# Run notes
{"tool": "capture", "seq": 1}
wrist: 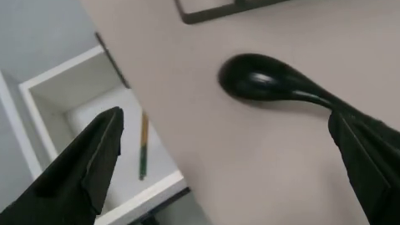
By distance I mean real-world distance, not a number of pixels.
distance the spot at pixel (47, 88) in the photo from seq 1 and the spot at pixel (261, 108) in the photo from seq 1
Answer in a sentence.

In the real scene, the spot at pixel (47, 88) in the photo from seq 1 and the spot at pixel (261, 108) in the photo from seq 1 are separated by 49.9 cm, point to point.

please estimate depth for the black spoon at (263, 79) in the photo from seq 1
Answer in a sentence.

The black spoon at (263, 79) in the photo from seq 1 has a depth from the camera of 18.4 cm.

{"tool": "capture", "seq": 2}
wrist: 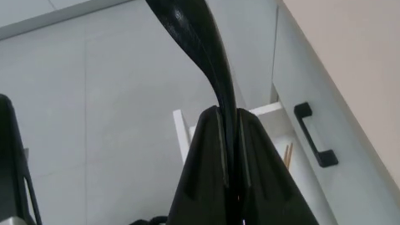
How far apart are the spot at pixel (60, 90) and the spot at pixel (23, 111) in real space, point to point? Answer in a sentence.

Measured in 3D, the distance from the spot at pixel (60, 90) to the spot at pixel (23, 111) is 22.4 cm.

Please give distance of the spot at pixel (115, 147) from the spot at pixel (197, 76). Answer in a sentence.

A string stretched from the spot at pixel (115, 147) to the spot at pixel (197, 76) would measure 48.2 cm.

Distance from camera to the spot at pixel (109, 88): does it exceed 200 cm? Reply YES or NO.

NO.

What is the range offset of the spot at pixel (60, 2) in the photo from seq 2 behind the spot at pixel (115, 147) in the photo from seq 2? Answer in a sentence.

The distance from the camera to the spot at pixel (60, 2) in the photo from seq 2 exceeds that to the spot at pixel (115, 147) in the photo from seq 2 by 30.8 cm.

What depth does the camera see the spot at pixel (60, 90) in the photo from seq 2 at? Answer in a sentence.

Along the camera's viewing axis, the spot at pixel (60, 90) in the photo from seq 2 is 142.9 cm out.

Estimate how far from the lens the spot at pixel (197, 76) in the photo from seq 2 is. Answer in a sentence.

The estimated depth of the spot at pixel (197, 76) in the photo from seq 2 from the camera is 125.8 cm.

